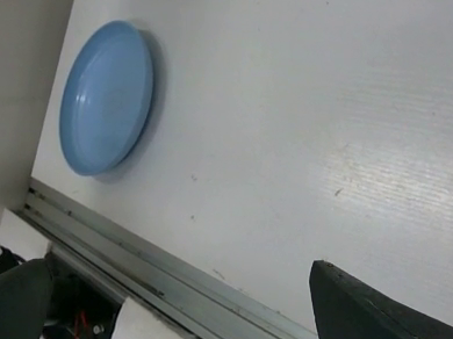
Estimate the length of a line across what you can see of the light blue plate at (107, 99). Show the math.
Physical span ≈ 19.5 cm
Edges: (85, 174), (128, 24)
Span in pixels = √((128 − 85)² + (174 − 24)²) = 156 px
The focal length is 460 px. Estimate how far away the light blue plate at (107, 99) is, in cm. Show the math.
Distance = focal length × physical span ÷ span in pixels = 460 × 19.5 ÷ 156 = 57.5 cm
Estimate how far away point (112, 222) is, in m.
0.565
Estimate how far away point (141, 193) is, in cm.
52.8
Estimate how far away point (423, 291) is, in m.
0.294
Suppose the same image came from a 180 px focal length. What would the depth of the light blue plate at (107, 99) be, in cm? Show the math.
Distance = focal length × physical span ÷ span in pixels = 180 × 19.5 ÷ 156 = 22.5 cm
